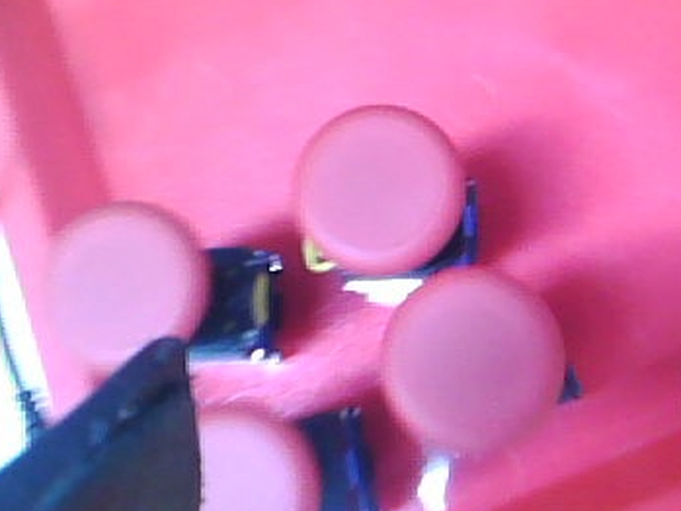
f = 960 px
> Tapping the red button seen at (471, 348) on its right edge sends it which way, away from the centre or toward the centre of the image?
toward the centre
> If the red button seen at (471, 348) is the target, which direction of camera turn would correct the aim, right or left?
right
